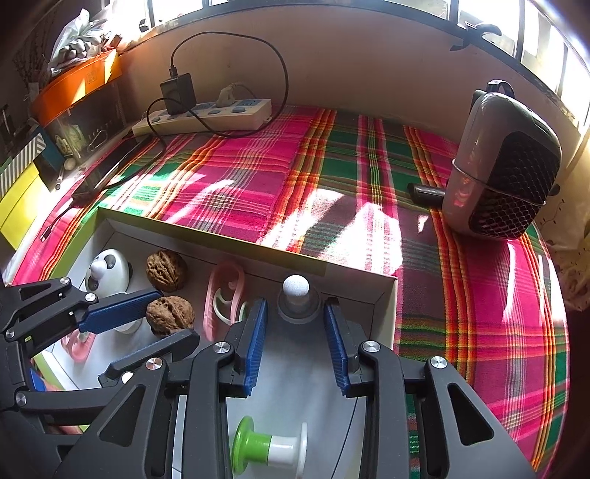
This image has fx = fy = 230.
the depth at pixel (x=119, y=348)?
~0.112 m
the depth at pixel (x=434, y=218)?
~0.180 m
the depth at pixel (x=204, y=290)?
~0.139 m
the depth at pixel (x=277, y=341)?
~0.121 m
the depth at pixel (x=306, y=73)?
~0.292 m
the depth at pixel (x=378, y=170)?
~0.222 m
